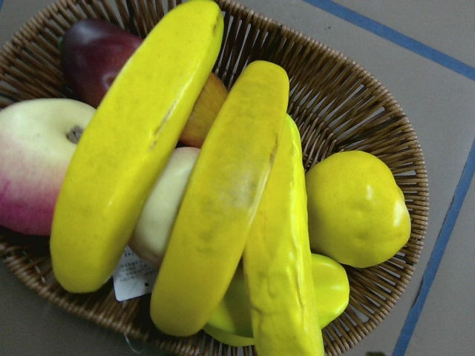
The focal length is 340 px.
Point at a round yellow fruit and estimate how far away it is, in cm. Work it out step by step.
Pixel: (358, 214)
Edge pixels: (355, 150), (362, 267)
Apparent size = √((362 − 355)² + (267 − 150)²) = 117 px
True size ≈ 7.5 cm
Depth = focal length × true size ÷ apparent size = 340 × 7.5 ÷ 117 = 21.8 cm
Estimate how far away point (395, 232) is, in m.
0.20
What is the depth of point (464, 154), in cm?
29.1
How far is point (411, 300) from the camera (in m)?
0.28
